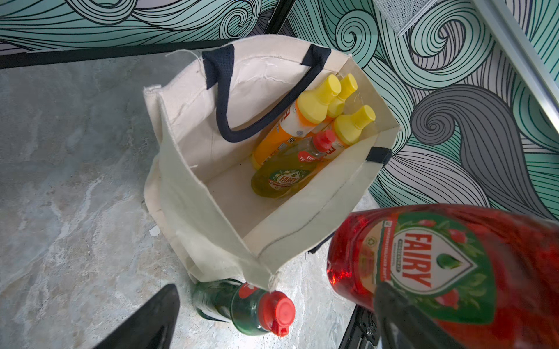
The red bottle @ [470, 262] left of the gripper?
no

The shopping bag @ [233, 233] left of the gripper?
yes

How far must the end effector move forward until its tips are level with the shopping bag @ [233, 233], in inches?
1.8 in

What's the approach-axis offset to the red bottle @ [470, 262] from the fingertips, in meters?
0.027 m

